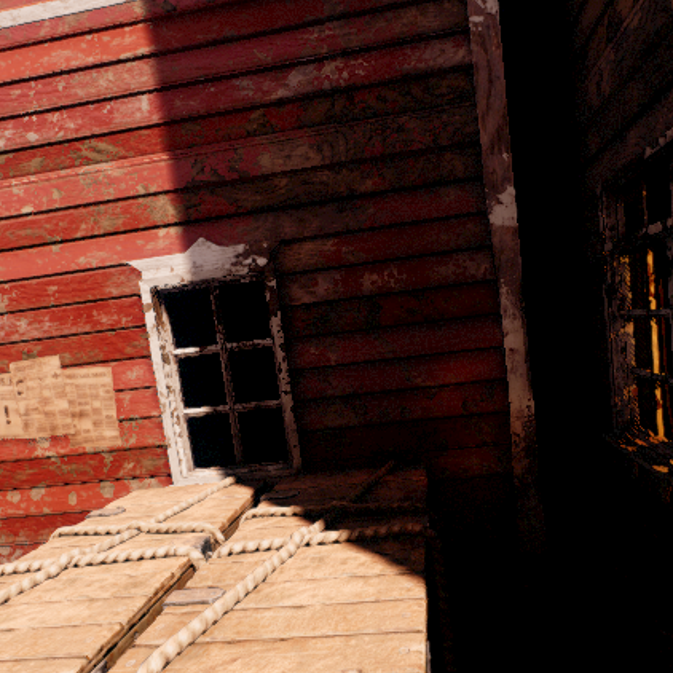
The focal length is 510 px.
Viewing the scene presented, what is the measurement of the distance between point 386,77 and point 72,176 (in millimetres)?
2201

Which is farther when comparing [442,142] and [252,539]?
[442,142]

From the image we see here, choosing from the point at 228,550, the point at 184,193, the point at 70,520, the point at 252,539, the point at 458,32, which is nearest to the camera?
the point at 228,550

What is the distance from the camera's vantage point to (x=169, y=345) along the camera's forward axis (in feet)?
12.1

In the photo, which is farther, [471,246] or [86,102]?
[86,102]

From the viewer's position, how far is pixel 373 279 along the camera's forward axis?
3.38m

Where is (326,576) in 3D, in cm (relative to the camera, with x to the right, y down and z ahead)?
(-4, 94, 193)

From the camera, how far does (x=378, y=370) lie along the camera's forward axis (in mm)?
3396

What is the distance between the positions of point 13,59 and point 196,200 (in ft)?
5.11

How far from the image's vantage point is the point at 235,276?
3541 mm

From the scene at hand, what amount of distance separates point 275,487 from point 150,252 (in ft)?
5.90

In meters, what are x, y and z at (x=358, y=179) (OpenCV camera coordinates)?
(0.15, -0.99, 3.38)

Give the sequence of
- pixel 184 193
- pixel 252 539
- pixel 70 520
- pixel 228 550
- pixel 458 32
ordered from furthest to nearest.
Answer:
pixel 70 520, pixel 184 193, pixel 458 32, pixel 252 539, pixel 228 550

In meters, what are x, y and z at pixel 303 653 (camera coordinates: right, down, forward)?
(-0.10, 0.96, 1.47)

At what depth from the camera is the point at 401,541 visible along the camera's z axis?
214 cm

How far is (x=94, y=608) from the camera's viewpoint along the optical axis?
1961mm

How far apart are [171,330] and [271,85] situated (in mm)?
1760

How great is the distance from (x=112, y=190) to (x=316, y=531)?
271 cm

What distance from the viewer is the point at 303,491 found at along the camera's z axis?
9.99ft

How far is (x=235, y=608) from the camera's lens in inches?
70.6

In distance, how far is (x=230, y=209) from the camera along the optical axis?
3.53 meters

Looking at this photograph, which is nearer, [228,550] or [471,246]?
[228,550]

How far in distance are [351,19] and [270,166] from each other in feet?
3.34
